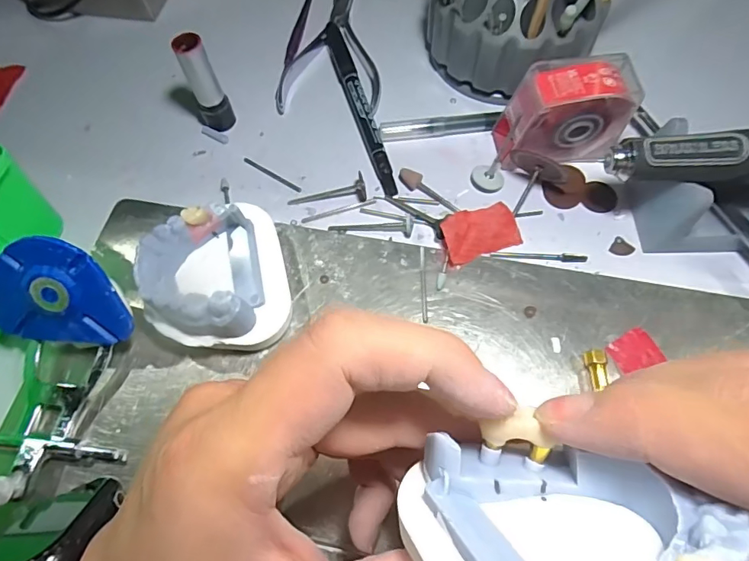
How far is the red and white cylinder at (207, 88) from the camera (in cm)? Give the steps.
Edge pixels: (183, 32), (224, 132)
True span across the view ≈ 6.3 cm
Span in the image = √((224 − 183)² + (132 − 32)²) = 108 px
Focal length ≈ 480 px
Distance = focal length × true span / span in the image = 480 × 6.3 / 108 = 28.0 cm
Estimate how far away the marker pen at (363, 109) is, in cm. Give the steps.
Edge pixels: (327, 23), (392, 196)
True span across the view ≈ 11.6 cm
Span in the image = √((392 − 327)² + (196 − 23)²) = 185 px
Distance = focal length × true span / span in the image = 480 × 11.6 / 185 = 30.1 cm
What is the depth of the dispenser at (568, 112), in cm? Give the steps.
Edge pixels: (500, 114), (634, 114)
True span across the view ≈ 7.4 cm
Span in the image = 634 − 500 = 134 px
Distance = focal length × true span / span in the image = 480 × 7.4 / 134 = 26.5 cm
